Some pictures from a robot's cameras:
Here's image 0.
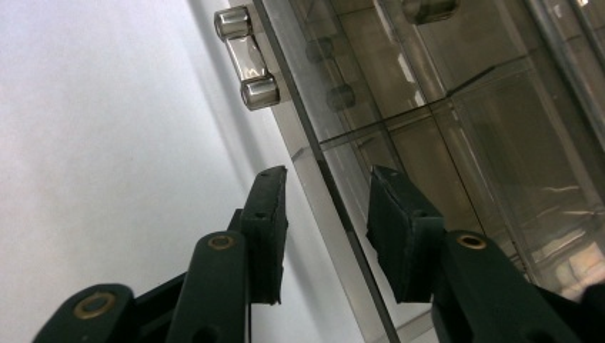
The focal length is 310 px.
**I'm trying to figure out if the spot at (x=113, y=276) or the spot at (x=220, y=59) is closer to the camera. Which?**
The spot at (x=113, y=276)

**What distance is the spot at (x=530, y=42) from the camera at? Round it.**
Approx. 7 centimetres

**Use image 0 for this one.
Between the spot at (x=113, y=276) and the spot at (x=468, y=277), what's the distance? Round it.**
Approx. 14 centimetres

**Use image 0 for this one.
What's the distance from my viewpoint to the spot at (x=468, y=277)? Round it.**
Approx. 6 centimetres

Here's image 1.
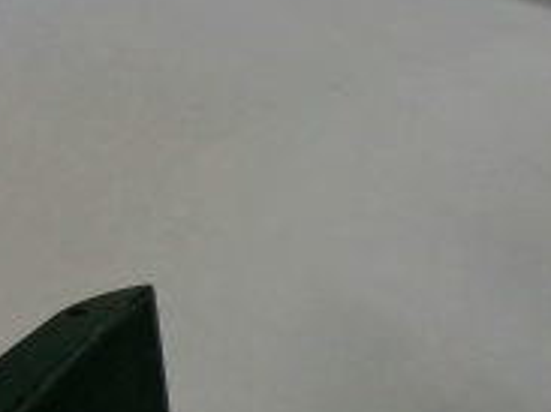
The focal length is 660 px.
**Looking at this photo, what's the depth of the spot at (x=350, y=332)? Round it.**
Approx. 15 centimetres

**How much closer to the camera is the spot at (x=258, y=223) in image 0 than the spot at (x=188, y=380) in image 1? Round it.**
8 centimetres

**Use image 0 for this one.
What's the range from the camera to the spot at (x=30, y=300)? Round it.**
Approx. 12 centimetres

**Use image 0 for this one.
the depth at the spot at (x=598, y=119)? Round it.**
Approx. 6 centimetres

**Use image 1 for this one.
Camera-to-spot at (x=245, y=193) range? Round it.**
Approx. 19 centimetres

